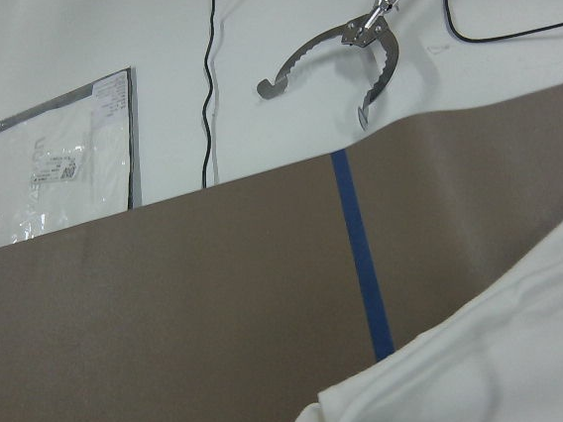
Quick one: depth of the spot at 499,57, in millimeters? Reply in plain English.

From the lens, the spot at 499,57 is about 443 mm away.

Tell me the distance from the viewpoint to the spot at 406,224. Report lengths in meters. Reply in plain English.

In camera coordinates, the spot at 406,224 has a depth of 0.269 m.

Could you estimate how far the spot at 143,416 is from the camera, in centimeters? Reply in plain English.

The spot at 143,416 is at a depth of 26.0 cm.

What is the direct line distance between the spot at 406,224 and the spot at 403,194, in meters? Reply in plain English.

In the real scene, the spot at 406,224 and the spot at 403,194 are separated by 0.020 m, point to point.

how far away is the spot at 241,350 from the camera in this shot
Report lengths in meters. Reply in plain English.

Along the camera's viewing axis, the spot at 241,350 is 0.262 m out.

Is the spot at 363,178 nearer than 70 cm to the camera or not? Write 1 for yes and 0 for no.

1

